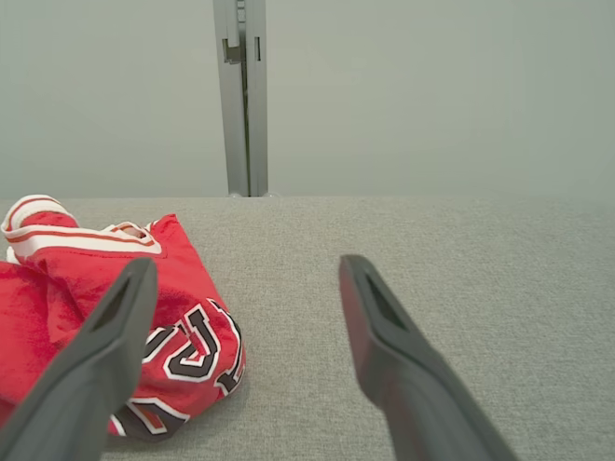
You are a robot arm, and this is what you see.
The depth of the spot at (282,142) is 78 centimeters.
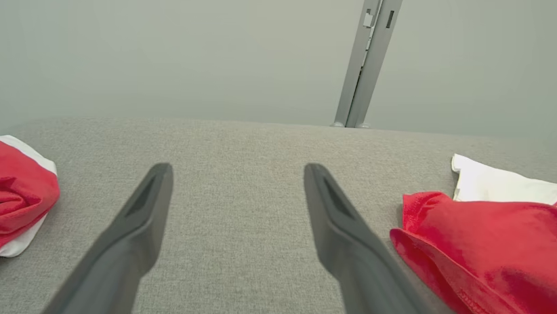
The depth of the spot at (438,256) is 25 centimeters.
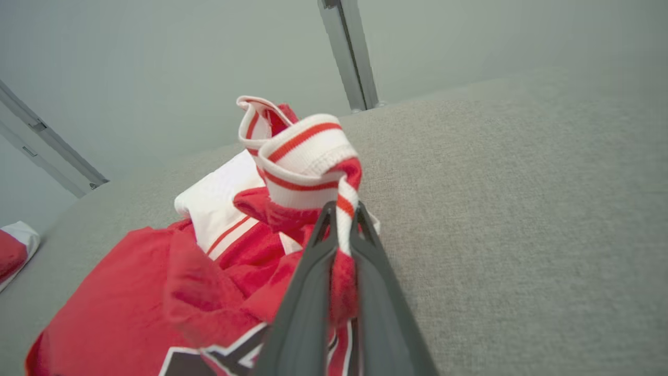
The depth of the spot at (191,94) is 68 centimeters.
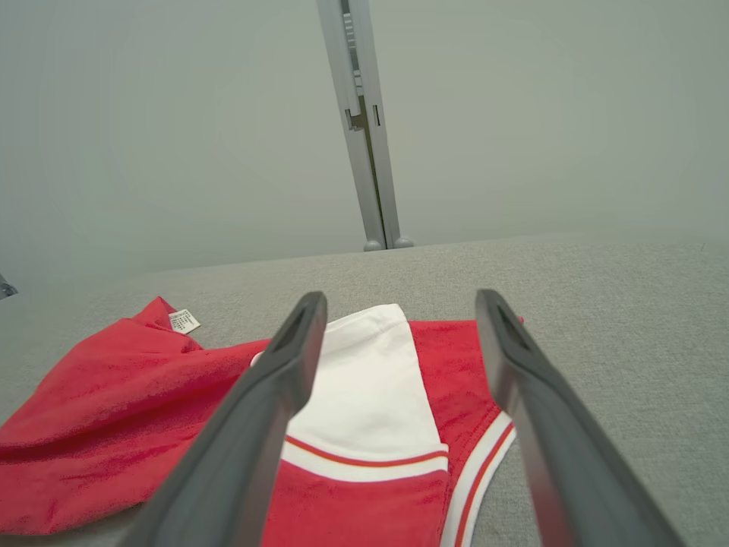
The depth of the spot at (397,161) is 70 centimeters.
